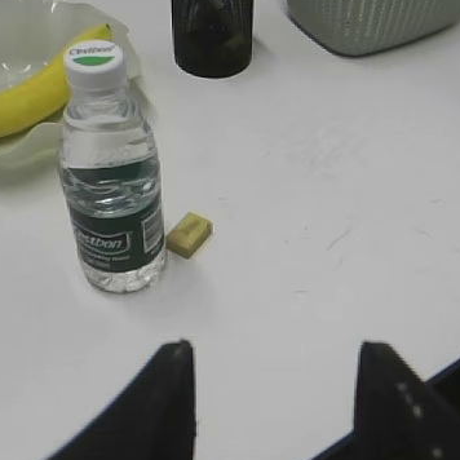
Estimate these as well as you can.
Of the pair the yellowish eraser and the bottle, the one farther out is the yellowish eraser.
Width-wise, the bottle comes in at 5.6 cm.
